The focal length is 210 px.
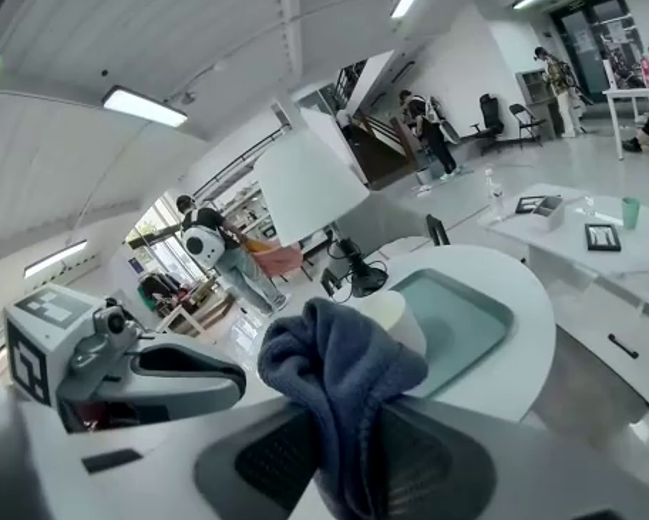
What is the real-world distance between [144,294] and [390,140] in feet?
20.914

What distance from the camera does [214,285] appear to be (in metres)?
4.284

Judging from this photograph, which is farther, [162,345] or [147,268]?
[147,268]

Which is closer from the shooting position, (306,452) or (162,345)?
(306,452)

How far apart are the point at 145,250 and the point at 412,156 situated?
635.1cm

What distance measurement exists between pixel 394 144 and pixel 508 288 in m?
5.236

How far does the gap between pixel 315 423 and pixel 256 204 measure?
370.4 centimetres

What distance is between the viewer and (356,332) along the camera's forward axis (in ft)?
0.321

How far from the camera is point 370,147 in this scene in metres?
4.505

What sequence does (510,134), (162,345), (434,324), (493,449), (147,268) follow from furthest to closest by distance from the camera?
(147,268), (510,134), (434,324), (162,345), (493,449)

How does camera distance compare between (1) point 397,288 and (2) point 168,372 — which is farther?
(1) point 397,288

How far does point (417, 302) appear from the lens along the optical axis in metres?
0.356

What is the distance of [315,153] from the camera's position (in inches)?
14.71

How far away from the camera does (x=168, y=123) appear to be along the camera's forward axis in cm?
194.6

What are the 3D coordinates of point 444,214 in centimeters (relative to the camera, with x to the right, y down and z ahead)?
(135.2, -54.6, 222.6)

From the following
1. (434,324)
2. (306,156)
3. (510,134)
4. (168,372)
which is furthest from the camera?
(510,134)

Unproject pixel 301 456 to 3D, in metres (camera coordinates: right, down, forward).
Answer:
(-0.012, 0.085, 0.072)

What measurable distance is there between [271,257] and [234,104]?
241.7 cm

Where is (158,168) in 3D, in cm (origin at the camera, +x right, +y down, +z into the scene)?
(-268.5, -152.3, 298.3)

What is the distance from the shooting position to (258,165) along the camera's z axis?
0.391m

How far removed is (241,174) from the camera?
3697mm

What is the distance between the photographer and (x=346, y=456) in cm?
7.6

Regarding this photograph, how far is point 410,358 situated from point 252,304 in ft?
8.955
